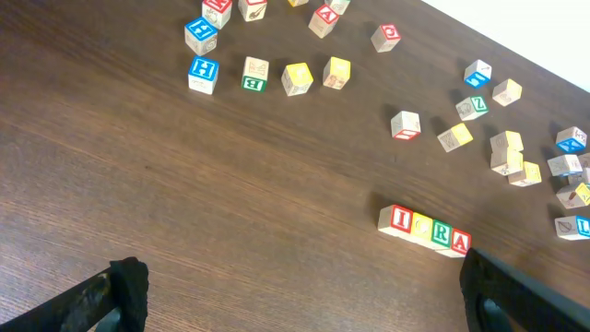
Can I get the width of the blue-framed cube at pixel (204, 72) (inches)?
About 1.3 in.
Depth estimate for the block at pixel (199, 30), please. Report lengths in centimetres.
About 37.8 cm.
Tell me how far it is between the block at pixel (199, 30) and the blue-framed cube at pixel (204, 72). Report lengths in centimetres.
About 6.2 cm.
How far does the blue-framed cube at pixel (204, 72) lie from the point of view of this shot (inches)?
About 14.2 in.
